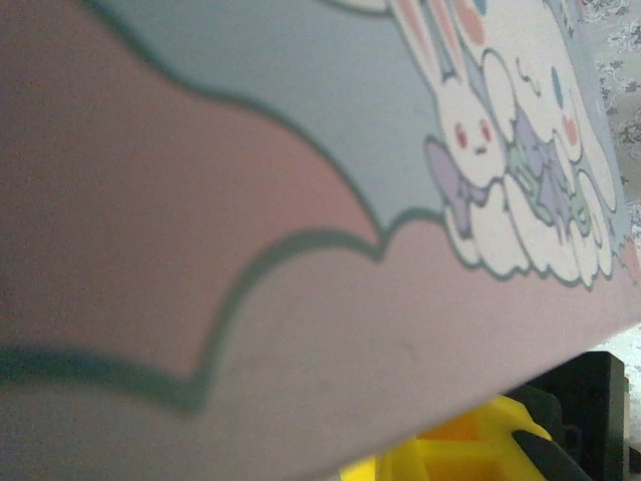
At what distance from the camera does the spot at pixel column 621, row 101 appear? 491 mm
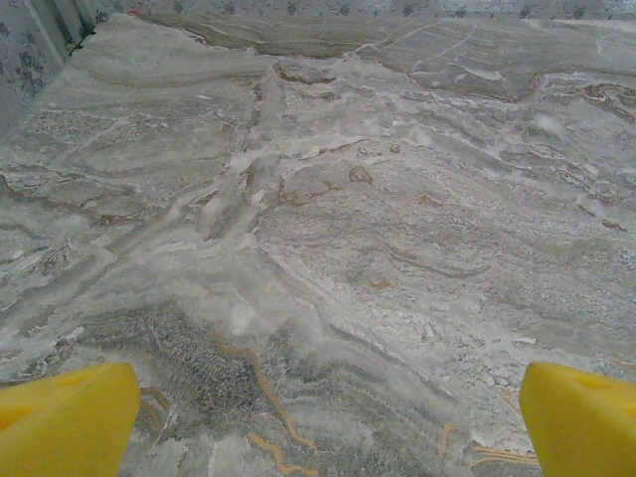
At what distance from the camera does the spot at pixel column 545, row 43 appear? 335 mm
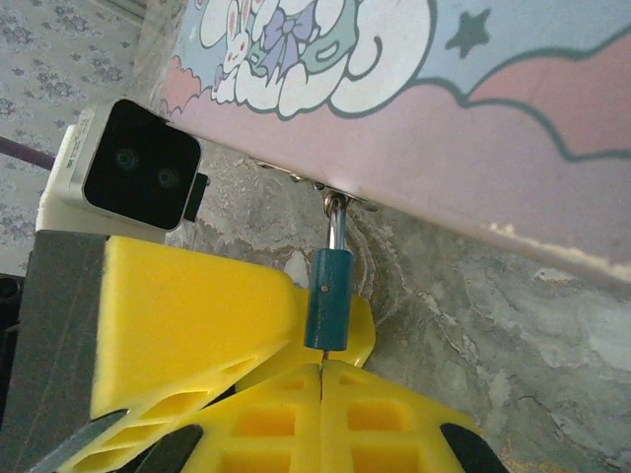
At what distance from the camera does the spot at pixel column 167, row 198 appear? 155 mm
